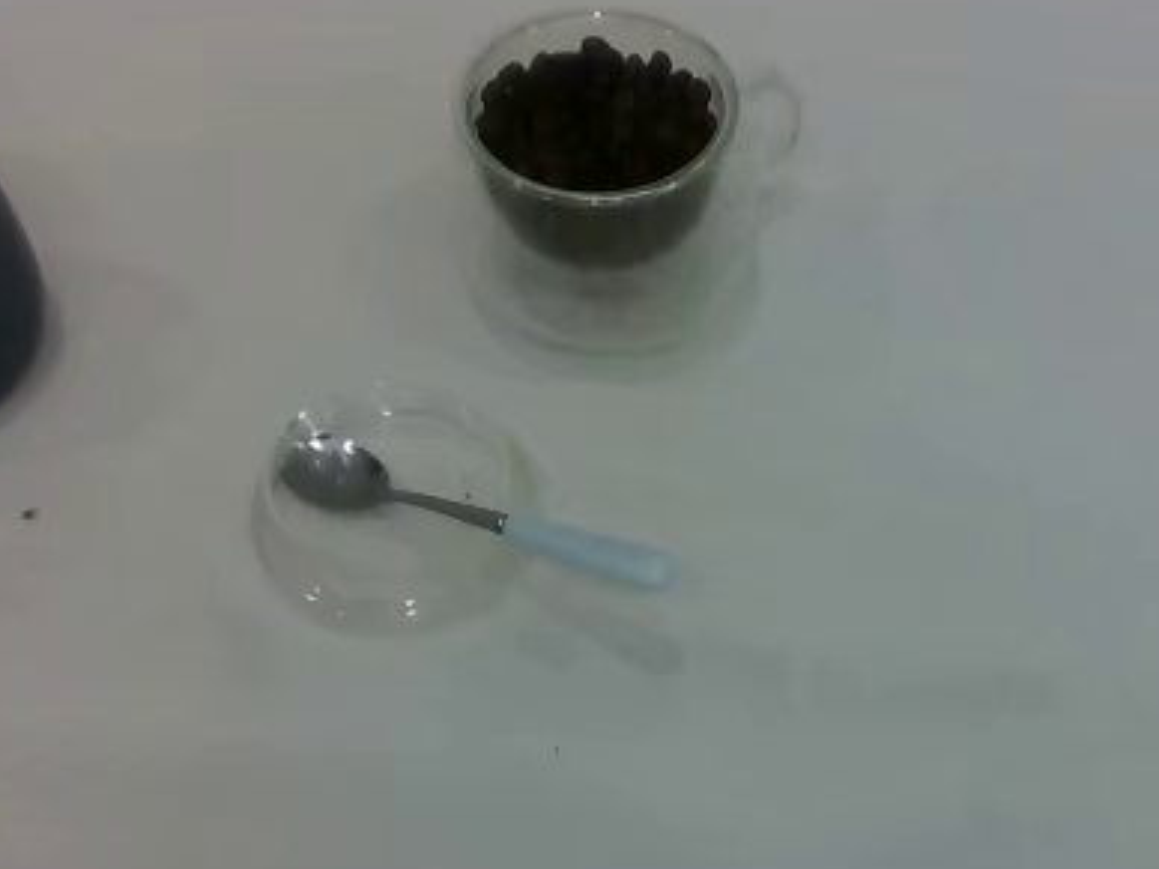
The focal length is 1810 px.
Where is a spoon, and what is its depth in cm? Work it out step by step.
Pixel: (330, 467)
Edges: (285, 451), (643, 587)
Span in pixels = √((643 - 285)² + (587 - 451)²) = 383 px
Physical span ≈ 12.3 cm
Distance from the camera = focal length × physical span / span in pixels = 1810 × 12.3 / 383 = 58.1 cm
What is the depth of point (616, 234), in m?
0.559
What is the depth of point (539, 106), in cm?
57.4
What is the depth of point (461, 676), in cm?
53.7
